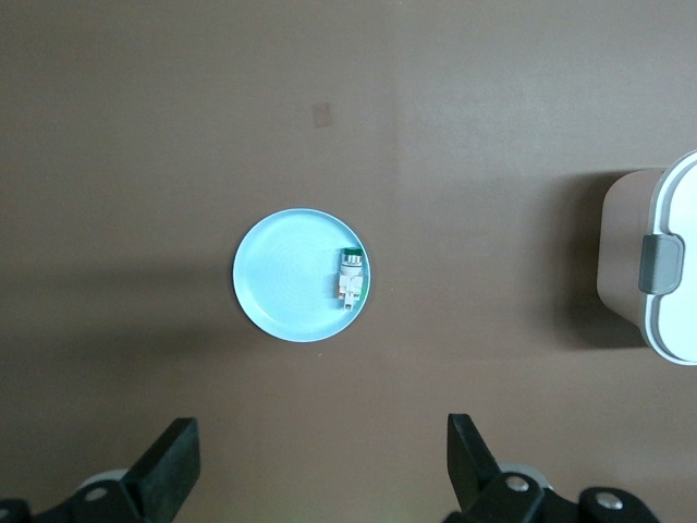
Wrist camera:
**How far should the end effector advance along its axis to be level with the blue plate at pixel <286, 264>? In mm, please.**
420

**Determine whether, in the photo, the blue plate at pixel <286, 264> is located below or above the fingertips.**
above

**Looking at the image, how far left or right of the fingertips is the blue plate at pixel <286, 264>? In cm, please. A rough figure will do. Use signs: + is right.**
-8

